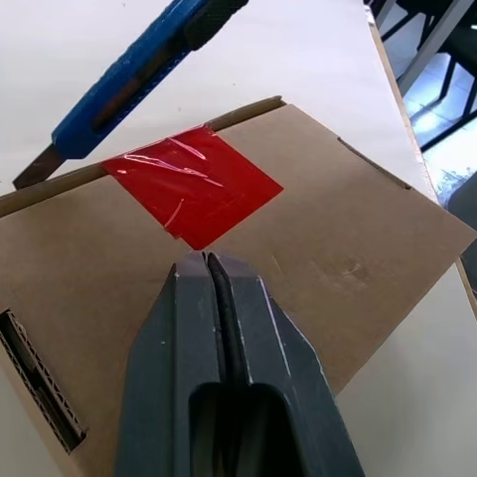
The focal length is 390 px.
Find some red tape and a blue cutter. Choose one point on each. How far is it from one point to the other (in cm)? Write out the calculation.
Red tape: at (191, 183), depth ≈ 13.6 cm
Blue cutter: at (129, 81), depth ≈ 11.4 cm
Offset across the image ≈ 3.2 cm
Depth offset = 13.6 - 11.4 = 2.2 cm
Straight-line distance = √(offset across the image² + depth offset²) = √(3.2² + 2.2²) = 3.9 cm
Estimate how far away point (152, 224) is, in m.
0.120
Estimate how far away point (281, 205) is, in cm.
13.7
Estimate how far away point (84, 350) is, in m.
0.090
